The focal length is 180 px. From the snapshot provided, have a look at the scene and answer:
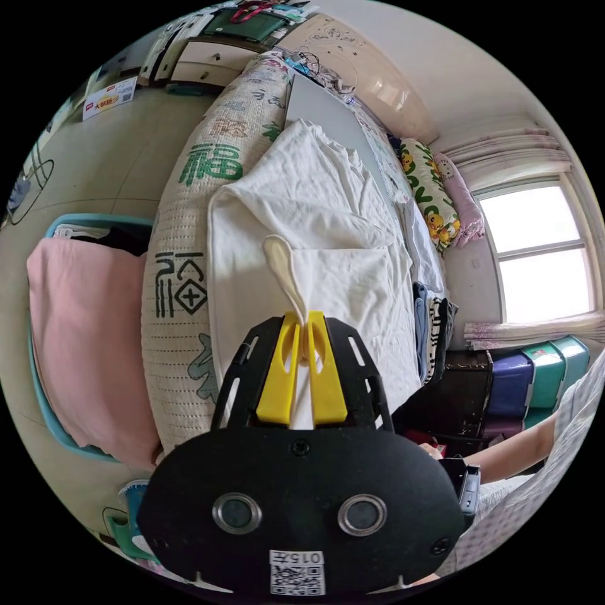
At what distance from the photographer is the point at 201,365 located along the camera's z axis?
142 mm

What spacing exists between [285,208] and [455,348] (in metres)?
1.888

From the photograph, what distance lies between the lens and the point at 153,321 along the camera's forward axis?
133 millimetres

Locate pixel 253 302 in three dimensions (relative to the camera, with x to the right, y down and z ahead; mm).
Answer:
(-51, -6, 174)

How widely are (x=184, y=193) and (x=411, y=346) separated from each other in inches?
22.65

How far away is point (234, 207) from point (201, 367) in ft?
0.563

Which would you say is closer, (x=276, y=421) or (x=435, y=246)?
(x=276, y=421)

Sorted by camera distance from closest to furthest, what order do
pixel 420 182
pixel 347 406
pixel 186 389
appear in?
1. pixel 347 406
2. pixel 186 389
3. pixel 420 182

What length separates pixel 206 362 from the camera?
0.144 meters

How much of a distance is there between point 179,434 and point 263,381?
0.488 ft

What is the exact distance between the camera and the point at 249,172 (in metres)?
0.186

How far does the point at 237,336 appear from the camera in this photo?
0.160 meters

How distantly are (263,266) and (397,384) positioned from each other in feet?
1.227

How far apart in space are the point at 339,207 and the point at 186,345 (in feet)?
1.063

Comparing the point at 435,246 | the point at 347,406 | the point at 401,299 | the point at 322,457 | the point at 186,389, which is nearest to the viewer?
the point at 322,457

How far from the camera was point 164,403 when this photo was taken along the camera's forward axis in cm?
12.5

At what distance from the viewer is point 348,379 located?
7.4 cm

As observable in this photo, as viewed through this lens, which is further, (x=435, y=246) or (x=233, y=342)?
(x=435, y=246)

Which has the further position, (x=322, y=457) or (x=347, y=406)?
(x=347, y=406)

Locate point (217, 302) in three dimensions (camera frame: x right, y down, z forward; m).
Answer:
(-0.080, -0.005, 0.154)

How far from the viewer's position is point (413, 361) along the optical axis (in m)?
0.429

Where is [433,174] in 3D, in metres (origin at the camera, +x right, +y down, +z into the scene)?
(1.021, -1.059, 0.920)

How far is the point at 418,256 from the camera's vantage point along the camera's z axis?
550 mm
